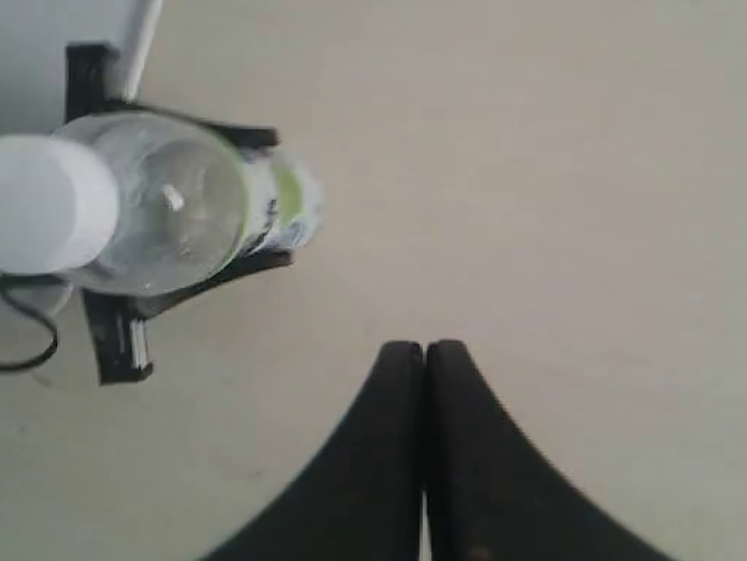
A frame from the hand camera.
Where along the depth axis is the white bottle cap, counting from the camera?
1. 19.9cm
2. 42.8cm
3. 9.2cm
1. 19.9cm
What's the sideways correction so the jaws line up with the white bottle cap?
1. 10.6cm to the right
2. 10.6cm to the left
2. 10.6cm to the left
